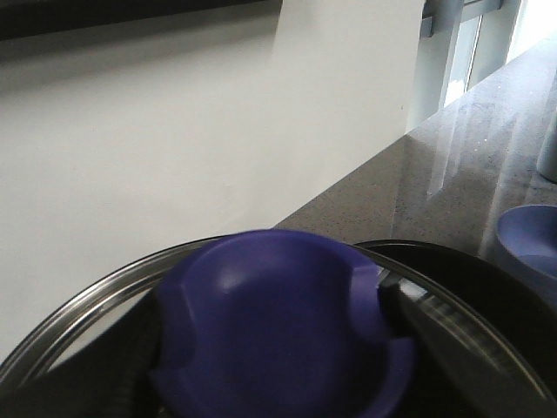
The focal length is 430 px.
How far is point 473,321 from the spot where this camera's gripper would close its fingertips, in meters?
0.115

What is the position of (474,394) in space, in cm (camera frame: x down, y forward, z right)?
(3.6, 7.6, 3.4)

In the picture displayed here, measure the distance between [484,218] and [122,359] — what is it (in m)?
0.612

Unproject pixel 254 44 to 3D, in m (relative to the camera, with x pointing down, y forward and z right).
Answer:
(-0.154, 0.454, -0.026)

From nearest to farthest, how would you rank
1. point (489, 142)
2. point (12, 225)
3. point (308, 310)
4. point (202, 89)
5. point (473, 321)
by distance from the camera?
point (308, 310) → point (473, 321) → point (12, 225) → point (202, 89) → point (489, 142)

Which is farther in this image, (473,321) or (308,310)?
(473,321)

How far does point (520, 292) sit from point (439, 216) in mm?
337

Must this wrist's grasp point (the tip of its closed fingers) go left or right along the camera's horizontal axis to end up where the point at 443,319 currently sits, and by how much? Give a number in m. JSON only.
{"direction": "right", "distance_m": 0.036}

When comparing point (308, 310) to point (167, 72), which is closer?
point (308, 310)

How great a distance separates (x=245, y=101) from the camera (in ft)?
1.542

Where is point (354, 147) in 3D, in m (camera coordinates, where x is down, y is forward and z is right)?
(-0.072, 0.709, 0.125)

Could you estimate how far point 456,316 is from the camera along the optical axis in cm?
18.8

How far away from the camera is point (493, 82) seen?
112.7 cm

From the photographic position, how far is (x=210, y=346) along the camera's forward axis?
0.093 meters

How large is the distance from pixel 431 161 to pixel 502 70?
65.5 cm

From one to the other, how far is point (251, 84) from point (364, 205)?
0.878ft

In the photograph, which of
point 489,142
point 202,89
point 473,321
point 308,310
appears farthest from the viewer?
point 489,142

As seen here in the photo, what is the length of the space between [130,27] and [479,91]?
95.8cm

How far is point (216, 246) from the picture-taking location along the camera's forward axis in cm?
11.0

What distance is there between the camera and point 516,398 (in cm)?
6.8

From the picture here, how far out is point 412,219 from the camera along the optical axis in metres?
0.608

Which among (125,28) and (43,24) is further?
(125,28)

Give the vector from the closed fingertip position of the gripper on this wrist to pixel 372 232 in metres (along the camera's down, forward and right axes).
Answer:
(0.023, 0.463, 0.126)

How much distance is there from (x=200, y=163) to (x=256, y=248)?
34.6cm

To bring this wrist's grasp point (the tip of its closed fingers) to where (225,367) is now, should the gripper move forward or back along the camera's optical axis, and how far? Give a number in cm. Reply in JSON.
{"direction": "back", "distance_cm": 2.5}

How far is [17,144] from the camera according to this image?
304 mm

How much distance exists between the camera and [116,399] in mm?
77
